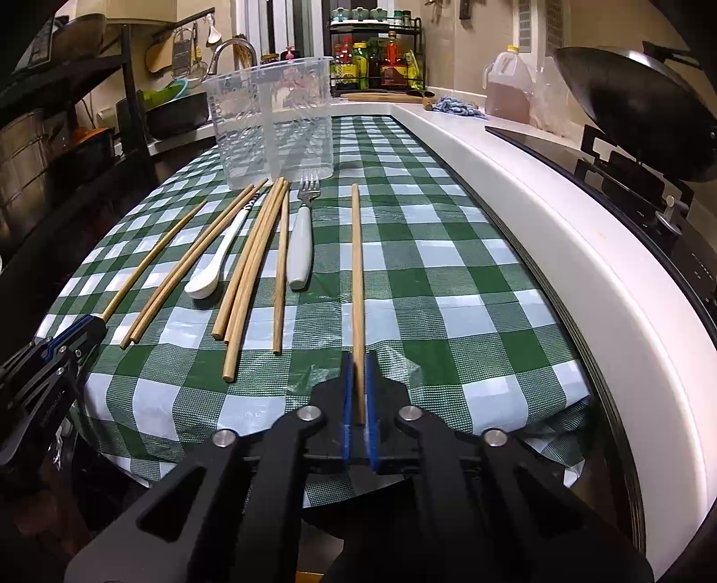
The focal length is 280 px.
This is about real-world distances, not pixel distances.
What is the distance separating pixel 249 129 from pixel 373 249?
0.224 meters

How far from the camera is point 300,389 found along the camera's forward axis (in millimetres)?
124

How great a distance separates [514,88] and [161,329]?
911mm

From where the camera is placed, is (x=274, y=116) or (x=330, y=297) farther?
(x=274, y=116)

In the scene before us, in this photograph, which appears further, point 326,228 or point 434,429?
point 326,228

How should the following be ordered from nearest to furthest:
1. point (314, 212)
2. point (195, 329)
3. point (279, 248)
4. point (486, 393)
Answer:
point (486, 393) < point (195, 329) < point (279, 248) < point (314, 212)

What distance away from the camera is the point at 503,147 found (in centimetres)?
26.8

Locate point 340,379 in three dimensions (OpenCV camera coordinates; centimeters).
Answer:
(-0.7, 3.3, 10.2)

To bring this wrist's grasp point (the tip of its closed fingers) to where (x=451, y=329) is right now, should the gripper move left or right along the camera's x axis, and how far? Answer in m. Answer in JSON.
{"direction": "right", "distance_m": 0.051}

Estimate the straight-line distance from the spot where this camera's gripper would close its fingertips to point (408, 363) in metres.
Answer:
0.024

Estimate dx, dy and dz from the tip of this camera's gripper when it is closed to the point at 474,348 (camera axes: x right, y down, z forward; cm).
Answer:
(6.1, -0.7, 0.8)

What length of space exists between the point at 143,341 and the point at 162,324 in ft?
0.062

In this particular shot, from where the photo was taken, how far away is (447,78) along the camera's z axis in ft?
2.332

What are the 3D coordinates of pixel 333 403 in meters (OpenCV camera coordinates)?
(-0.009, 0.038, 0.089)

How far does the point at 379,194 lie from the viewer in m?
0.272

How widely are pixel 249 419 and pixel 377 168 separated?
32.6 cm

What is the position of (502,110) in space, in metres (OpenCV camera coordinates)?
(0.416, -0.528, 0.585)

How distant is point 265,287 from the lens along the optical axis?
6.96 inches

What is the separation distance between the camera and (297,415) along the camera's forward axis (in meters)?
0.078

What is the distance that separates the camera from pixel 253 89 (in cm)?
22.9

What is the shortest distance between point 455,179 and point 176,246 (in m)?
0.327

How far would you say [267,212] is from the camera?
0.245 m

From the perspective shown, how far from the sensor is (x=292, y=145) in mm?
289

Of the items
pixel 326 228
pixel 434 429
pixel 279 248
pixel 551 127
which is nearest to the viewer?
pixel 434 429

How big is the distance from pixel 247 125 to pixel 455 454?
352mm

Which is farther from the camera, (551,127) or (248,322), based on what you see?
(551,127)

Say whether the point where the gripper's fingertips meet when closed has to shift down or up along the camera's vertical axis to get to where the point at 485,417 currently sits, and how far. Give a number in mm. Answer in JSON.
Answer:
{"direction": "down", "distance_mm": 21}
